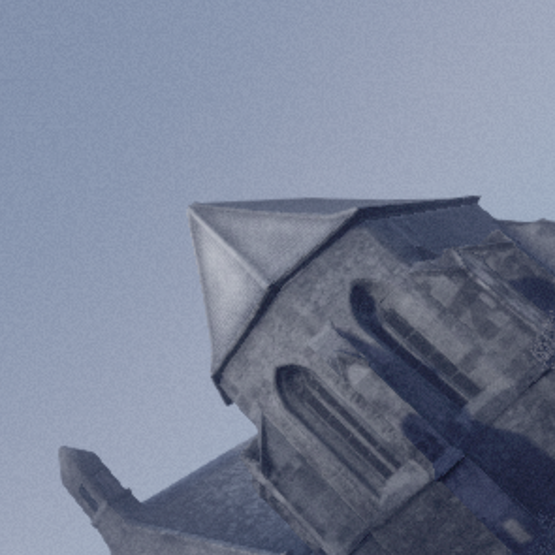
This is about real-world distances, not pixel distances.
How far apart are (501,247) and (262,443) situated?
766 cm

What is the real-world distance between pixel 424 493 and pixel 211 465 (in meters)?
18.5

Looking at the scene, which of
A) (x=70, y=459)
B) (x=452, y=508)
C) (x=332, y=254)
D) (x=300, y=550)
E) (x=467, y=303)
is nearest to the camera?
(x=452, y=508)

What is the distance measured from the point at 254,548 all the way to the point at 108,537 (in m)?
7.78

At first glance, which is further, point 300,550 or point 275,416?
point 300,550

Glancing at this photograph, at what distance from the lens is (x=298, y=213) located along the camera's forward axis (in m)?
15.9

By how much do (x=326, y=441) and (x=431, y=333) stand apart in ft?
11.1

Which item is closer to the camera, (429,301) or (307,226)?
(429,301)

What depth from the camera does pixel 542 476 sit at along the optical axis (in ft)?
39.2

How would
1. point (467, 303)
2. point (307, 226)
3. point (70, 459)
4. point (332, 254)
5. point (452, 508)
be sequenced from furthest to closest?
1. point (70, 459)
2. point (307, 226)
3. point (332, 254)
4. point (467, 303)
5. point (452, 508)

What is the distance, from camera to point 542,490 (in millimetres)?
11836

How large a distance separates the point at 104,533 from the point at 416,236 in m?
17.6

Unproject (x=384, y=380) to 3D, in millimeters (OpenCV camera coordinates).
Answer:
(2099, 2100, 11931)

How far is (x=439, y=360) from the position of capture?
1361cm

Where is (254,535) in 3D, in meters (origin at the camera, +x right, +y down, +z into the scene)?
(-0.82, 9.47, 20.81)

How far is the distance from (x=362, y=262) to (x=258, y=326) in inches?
109

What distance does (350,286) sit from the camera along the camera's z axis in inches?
544

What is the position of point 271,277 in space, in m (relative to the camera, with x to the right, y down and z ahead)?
(-0.16, 0.08, 14.00)

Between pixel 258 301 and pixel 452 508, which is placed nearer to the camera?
pixel 452 508

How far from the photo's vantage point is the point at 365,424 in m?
13.1

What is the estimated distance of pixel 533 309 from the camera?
500 inches

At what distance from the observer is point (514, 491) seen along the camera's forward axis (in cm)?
1176

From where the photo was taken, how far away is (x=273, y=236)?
15.5m
